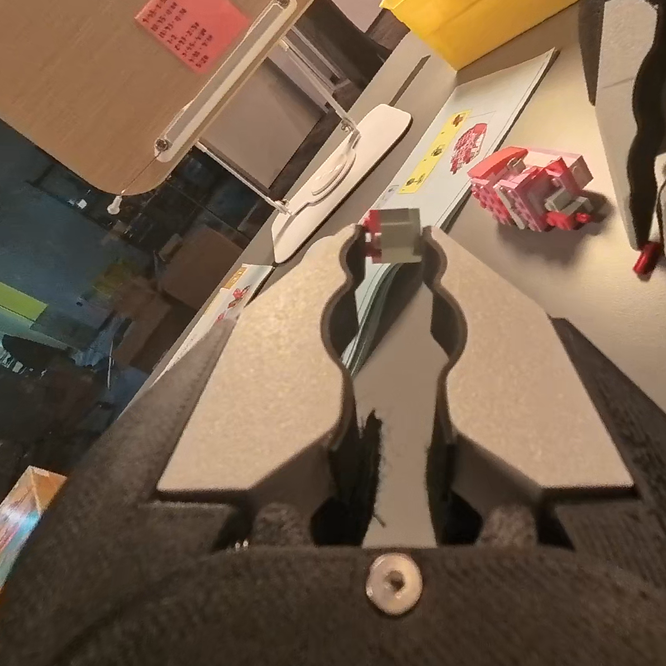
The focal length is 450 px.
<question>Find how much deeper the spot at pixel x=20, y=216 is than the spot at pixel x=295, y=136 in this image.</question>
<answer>Looks like 0.775 meters.</answer>
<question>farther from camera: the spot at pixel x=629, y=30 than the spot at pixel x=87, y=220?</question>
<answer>no</answer>
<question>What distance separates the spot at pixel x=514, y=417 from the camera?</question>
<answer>Depth: 0.072 meters.</answer>
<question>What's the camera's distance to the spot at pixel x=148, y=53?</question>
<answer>Roughly 0.452 meters.</answer>
